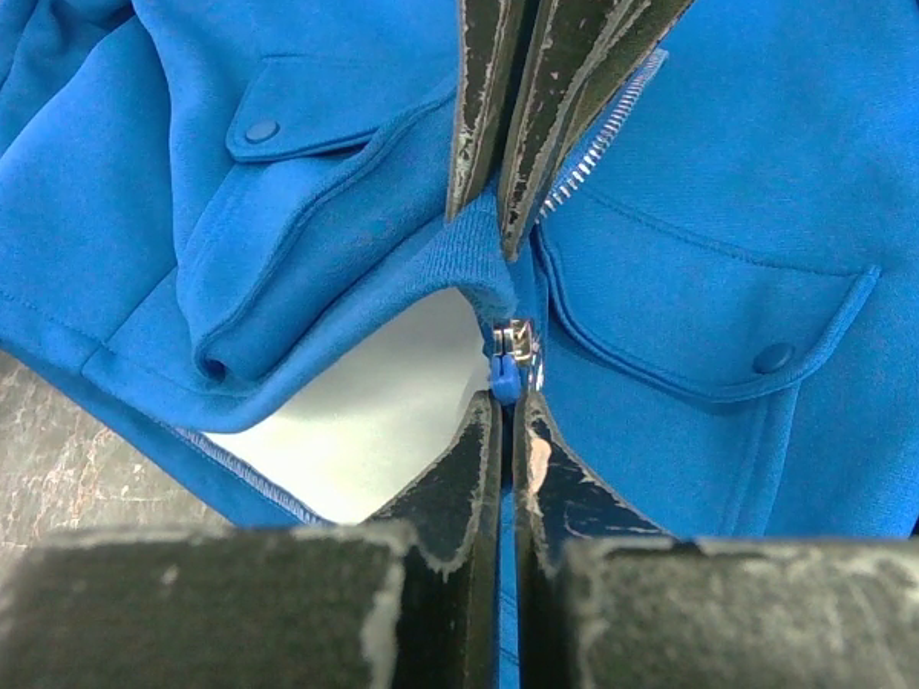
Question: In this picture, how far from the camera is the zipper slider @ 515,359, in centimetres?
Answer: 13.4 centimetres.

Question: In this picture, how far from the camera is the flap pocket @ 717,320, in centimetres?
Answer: 27.9 centimetres.

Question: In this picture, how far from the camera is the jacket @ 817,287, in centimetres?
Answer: 26.2 centimetres.

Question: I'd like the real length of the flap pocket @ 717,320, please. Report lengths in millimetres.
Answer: 123 millimetres.

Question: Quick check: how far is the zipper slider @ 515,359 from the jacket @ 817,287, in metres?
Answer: 0.176 metres.

